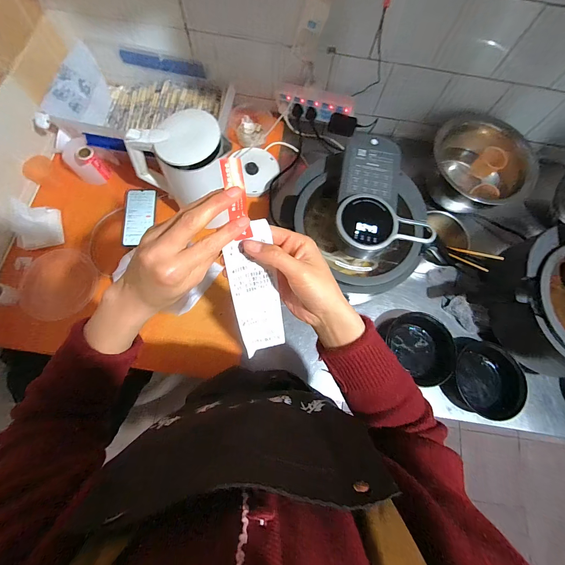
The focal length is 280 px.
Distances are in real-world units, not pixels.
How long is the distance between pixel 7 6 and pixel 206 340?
0.870 metres

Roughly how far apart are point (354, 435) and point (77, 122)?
92.4 cm

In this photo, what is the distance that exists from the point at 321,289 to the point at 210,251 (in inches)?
4.66

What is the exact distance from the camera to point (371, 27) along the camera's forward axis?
629mm

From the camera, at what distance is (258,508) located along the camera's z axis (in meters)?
0.186

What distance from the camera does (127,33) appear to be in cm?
73.2

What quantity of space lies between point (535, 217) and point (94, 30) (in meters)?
1.377

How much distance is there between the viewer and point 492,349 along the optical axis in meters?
0.710

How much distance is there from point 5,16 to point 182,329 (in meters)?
0.799

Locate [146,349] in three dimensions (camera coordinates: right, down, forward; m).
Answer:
(-0.318, 0.156, 0.654)

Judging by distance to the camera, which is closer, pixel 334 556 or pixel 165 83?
pixel 334 556

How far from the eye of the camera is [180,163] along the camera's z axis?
0.536m

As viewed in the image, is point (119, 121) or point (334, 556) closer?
point (334, 556)

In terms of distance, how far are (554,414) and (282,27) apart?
115.1 cm

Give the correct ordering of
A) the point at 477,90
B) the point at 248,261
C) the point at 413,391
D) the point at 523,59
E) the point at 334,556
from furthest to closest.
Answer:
the point at 477,90 → the point at 523,59 → the point at 413,391 → the point at 248,261 → the point at 334,556

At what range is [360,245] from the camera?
528 millimetres

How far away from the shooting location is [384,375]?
334mm

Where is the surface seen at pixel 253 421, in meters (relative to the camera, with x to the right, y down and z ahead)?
(-0.031, 0.148, 0.301)

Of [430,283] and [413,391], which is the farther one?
[430,283]

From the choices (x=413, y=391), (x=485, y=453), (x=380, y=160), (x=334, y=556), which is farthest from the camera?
(x=485, y=453)

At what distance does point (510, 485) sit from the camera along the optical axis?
1344 mm

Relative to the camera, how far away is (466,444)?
145.4 cm

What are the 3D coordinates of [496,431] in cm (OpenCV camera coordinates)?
(109.1, 76.0, 144.5)
